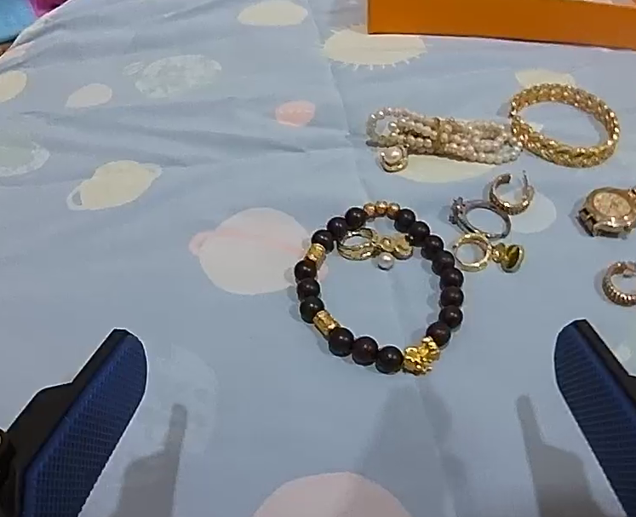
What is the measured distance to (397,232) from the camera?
0.195 meters

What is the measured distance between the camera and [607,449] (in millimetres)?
86

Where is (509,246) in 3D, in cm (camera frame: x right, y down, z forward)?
(6.8, -0.3, 17.8)

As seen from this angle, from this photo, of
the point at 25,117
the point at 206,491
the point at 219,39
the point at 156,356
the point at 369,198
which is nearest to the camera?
the point at 206,491

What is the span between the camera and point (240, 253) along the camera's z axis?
19.3 cm

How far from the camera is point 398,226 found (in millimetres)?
195

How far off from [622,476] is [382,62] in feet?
0.821

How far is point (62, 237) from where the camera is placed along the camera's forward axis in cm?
20.3

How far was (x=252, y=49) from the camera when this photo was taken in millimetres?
298

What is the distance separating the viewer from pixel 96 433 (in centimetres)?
9.3

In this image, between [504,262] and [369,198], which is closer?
[504,262]

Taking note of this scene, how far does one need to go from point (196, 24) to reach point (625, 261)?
0.990 feet

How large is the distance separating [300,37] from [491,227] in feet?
0.605

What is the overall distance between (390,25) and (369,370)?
0.742 feet

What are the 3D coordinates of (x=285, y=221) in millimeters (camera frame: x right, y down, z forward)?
(-13, -14, 202)

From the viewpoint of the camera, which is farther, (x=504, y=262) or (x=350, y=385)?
(x=504, y=262)

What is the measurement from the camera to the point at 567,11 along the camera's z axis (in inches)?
10.74

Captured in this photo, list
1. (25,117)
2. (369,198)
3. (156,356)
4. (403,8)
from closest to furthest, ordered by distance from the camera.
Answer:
1. (156,356)
2. (369,198)
3. (25,117)
4. (403,8)

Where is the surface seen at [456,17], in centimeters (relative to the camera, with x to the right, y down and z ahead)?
(8.5, -14.5, 28.8)

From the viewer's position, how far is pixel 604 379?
0.089 m

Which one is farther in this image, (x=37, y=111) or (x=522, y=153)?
(x=37, y=111)

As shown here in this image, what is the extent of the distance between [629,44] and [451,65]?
0.135m
